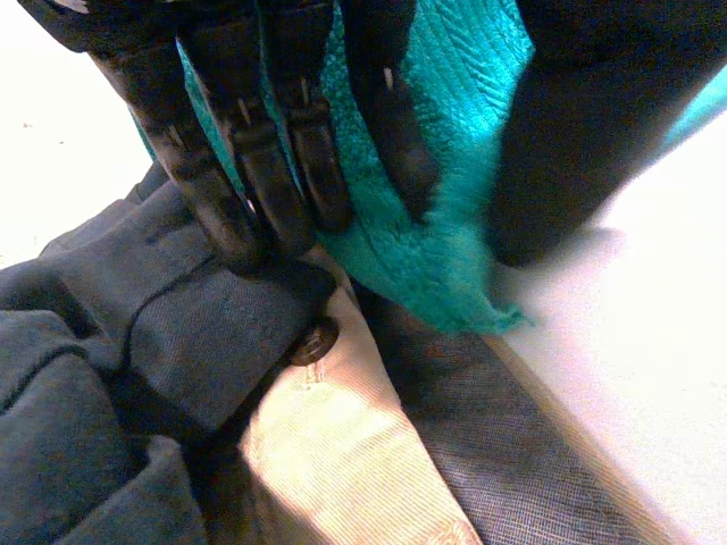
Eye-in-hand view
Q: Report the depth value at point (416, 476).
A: 8.2 centimetres.
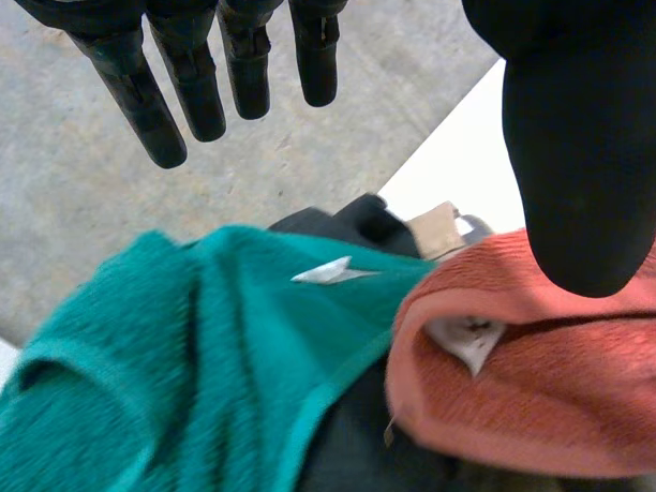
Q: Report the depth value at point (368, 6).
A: 55.1 centimetres.
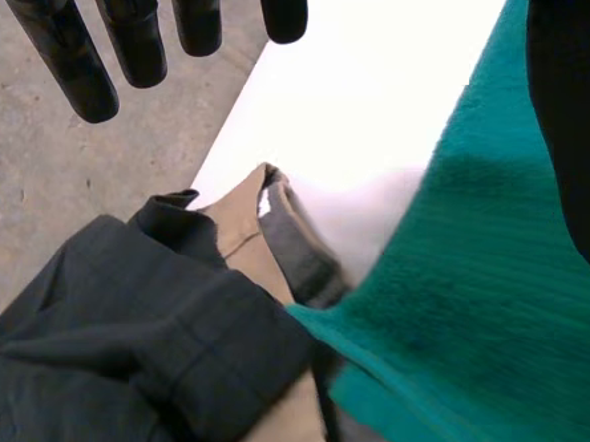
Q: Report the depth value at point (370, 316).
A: 23.0 centimetres.
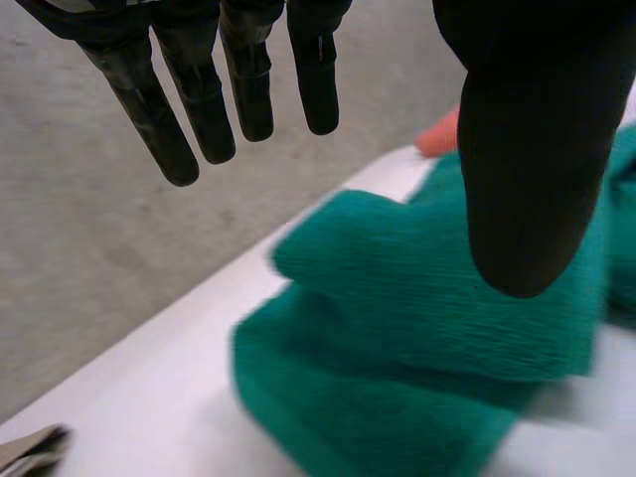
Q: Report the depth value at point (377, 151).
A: 94.0 centimetres.
